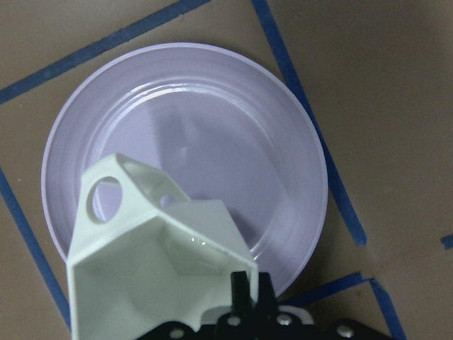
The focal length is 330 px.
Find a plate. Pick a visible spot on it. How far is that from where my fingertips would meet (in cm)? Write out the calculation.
Where the fingertips would meet: at (253, 288), depth ≈ 16.0 cm
Plate: at (194, 110), depth ≈ 24.4 cm
Forward = object depth - fingertip depth = 24.4 - 16.0 = 8.4 cm
Right of the fingertips ≈ -3.8 cm
Down from the fingertips ≈ -10.3 cm
Straight-line distance = √(forward² + right² + down²) = √(8.4² + (-3.8)² + (-10.3)²) = 13.8 cm
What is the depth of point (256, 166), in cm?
24.6
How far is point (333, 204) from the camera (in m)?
0.249
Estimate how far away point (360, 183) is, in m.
0.247
